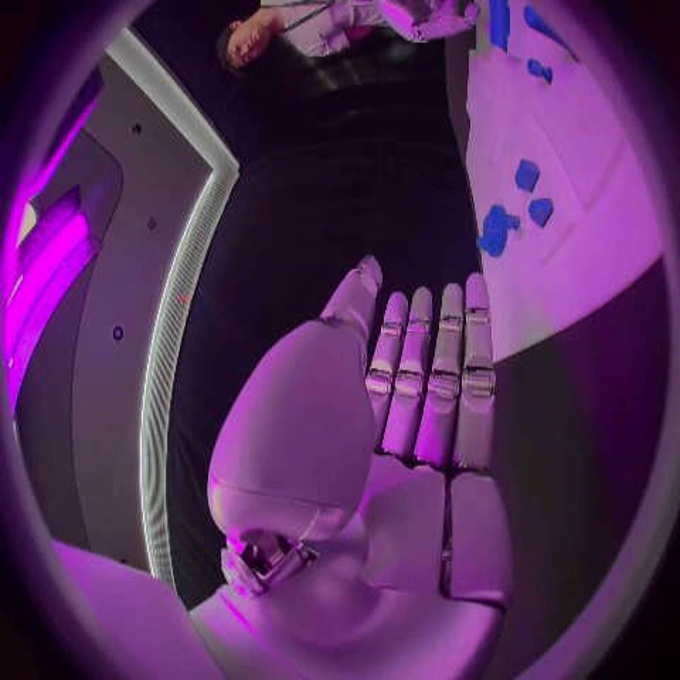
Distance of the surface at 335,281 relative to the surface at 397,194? 43.2 centimeters
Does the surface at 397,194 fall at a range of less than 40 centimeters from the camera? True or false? false
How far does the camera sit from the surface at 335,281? 75.0 centimeters
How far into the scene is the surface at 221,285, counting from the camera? 102.5 centimeters
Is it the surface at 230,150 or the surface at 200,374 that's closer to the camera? the surface at 200,374
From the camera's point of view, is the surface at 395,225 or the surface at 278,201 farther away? the surface at 278,201
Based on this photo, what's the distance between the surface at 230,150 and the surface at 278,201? 98.8 centimeters
